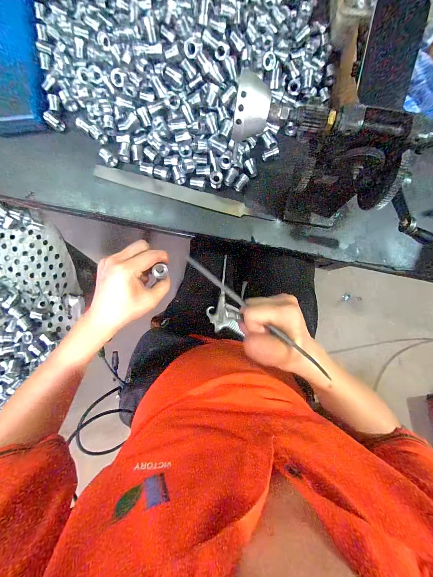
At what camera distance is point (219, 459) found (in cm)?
20.3

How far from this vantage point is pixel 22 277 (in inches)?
16.74

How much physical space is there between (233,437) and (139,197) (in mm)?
370

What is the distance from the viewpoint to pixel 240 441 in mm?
225

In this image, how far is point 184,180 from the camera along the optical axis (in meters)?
0.370

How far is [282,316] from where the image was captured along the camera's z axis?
22.2 centimetres

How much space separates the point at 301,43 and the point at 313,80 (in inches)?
2.48

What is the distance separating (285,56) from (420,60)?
0.210 meters

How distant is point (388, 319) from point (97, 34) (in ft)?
4.492

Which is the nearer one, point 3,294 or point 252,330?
point 252,330

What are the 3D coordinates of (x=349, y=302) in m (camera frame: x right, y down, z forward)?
(0.580, 0.061, 0.985)

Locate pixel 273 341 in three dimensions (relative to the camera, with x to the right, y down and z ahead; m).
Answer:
(0.057, 0.053, 0.225)

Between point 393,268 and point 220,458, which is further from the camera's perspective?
point 393,268

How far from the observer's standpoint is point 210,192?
1.240 ft

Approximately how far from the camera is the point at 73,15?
36.8 cm

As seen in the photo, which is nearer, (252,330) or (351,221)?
(252,330)

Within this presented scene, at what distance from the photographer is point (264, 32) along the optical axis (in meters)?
0.345

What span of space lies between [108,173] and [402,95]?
47.2 centimetres

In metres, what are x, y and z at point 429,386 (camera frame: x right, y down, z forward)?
(0.947, 0.436, 1.007)

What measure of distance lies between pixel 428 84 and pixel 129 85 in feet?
1.486

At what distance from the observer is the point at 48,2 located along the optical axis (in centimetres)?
36.9
